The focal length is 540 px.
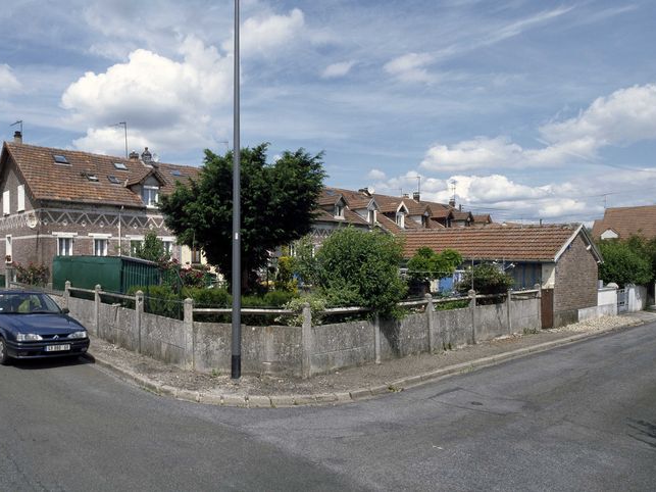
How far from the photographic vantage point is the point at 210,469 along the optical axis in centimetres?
566

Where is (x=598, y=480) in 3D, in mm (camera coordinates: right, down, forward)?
(2838, 2461, 5758)

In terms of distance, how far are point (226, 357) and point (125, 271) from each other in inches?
249

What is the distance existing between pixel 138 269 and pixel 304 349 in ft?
24.0

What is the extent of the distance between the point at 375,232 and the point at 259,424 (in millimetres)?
5609

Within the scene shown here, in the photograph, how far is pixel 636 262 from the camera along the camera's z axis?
2811cm

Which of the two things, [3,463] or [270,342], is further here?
[270,342]

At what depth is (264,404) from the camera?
864 cm

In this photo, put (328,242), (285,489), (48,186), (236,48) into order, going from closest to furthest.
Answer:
(285,489) → (236,48) → (328,242) → (48,186)

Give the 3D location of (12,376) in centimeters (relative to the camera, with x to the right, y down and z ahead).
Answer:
(-582, 240, 975)

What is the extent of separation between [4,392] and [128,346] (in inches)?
162

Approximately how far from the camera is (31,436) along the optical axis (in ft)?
21.1

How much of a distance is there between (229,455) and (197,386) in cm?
337

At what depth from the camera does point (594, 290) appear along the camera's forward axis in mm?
24093

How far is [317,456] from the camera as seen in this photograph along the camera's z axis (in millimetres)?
6199

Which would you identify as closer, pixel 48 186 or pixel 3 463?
pixel 3 463

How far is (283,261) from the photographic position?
15598 millimetres

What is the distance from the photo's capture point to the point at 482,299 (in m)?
16.9

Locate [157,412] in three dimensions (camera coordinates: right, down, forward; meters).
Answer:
(-2.51, 2.46, 7.86)

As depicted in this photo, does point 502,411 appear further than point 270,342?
No

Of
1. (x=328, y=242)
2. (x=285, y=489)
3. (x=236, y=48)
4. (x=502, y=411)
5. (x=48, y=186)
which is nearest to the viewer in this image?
(x=285, y=489)

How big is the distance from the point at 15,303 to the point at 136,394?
4888 millimetres

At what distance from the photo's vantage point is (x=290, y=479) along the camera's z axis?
17.9ft
